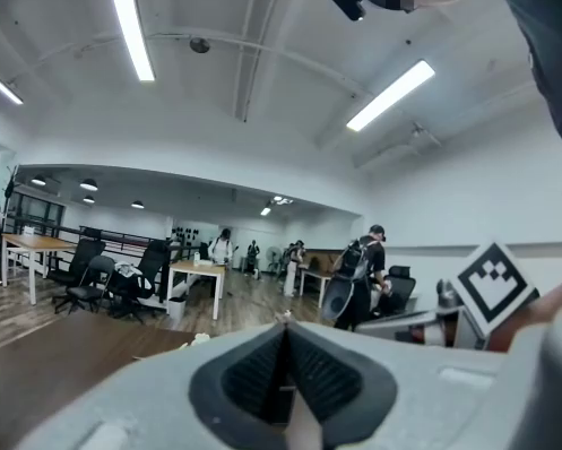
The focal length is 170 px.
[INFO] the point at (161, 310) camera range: 6.7 ft
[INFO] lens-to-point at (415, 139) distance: 7.0 ft
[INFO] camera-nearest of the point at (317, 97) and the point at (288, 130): the point at (317, 97)
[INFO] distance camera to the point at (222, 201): 15.9 ft
